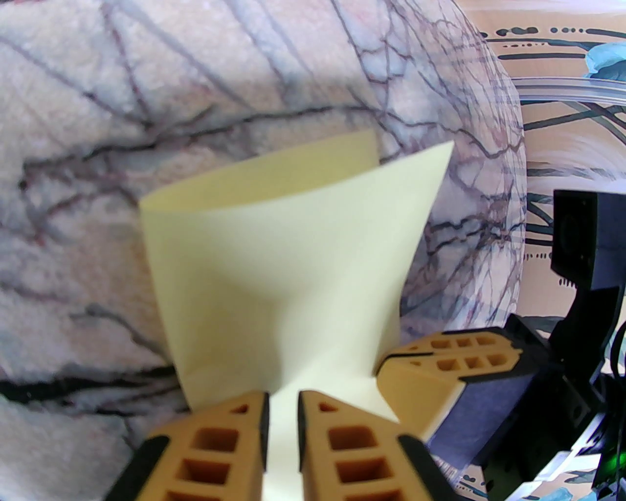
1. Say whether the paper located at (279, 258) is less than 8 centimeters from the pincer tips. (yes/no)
yes
